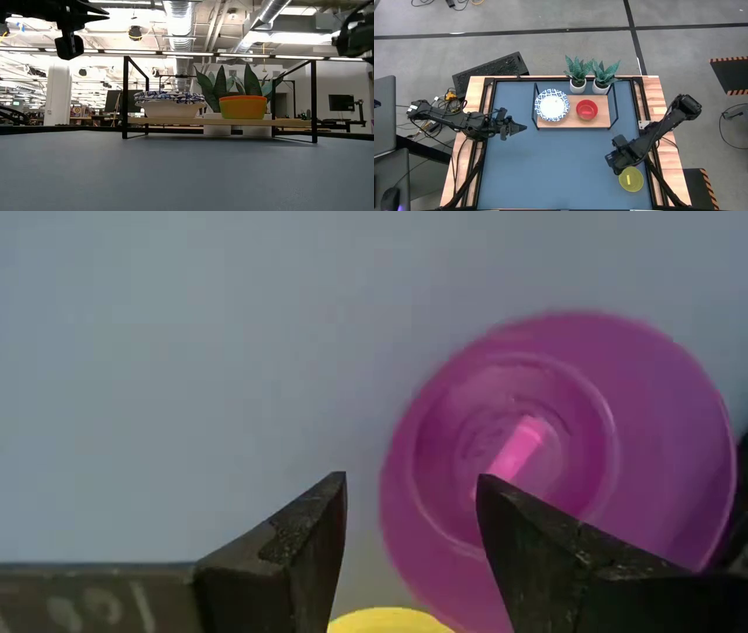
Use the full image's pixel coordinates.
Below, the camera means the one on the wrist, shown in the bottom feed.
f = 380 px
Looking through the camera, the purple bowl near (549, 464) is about 15 cm away.
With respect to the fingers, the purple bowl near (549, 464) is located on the right.
